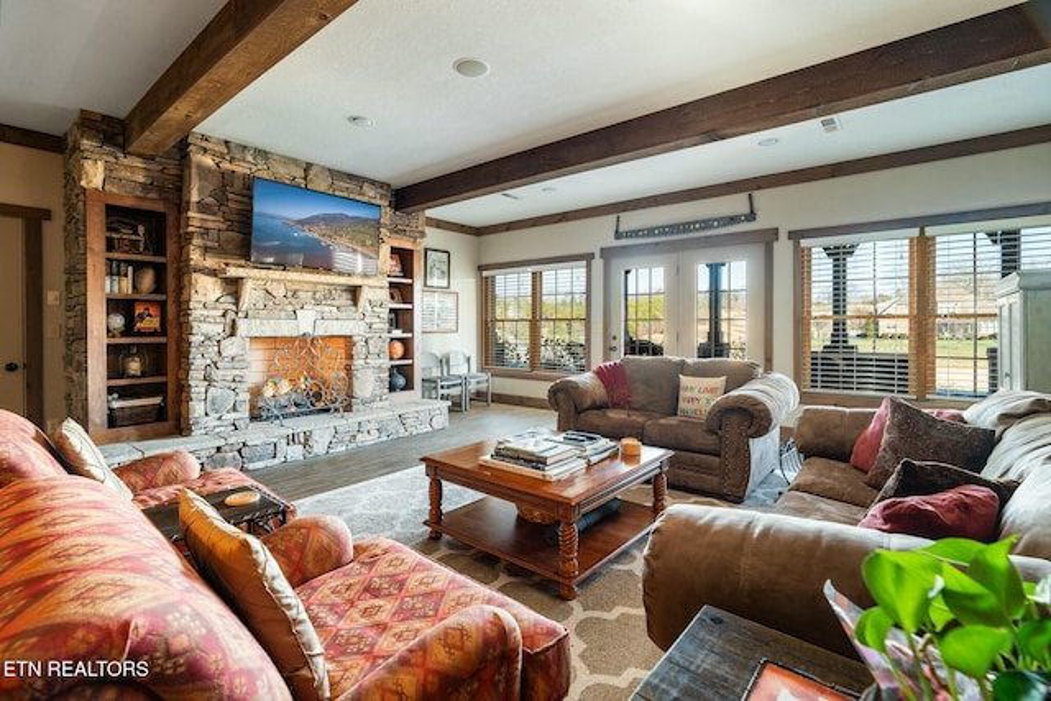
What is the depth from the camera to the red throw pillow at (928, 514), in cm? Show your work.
Opposite edges: (860, 521), (998, 528)
Physical size across the line of sight ≈ 33.6 cm
Apparent size = √((998 − 860)² + (528 − 521)²) = 138 px
Focal length ≈ 500 px
Distance from the camera = focal length × physical size ÷ apparent size = 500 × 33.6 ÷ 138 = 121.7 cm
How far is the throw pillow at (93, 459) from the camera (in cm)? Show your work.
Opposite edges: (66, 418), (129, 500)
Physical size across the line of sight ≈ 35.0 cm
Apparent size = √((129 − 66)² + (500 − 418)²) = 103 px
Distance from the camera = focal length × physical size ÷ apparent size = 500 × 35.0 ÷ 103 = 169.9 cm
